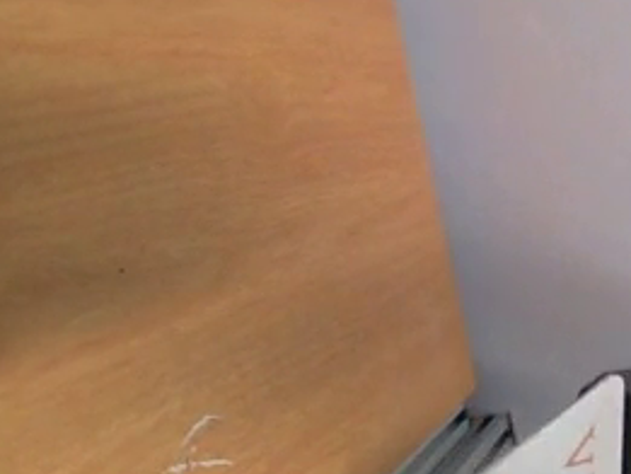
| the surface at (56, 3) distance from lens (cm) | 36.9 |
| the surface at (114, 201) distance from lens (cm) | 37.9 |
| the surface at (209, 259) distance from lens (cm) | 42.9 |
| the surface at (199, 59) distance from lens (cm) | 45.4 |
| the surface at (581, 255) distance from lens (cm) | 71.5 |
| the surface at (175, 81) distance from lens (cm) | 43.2 |
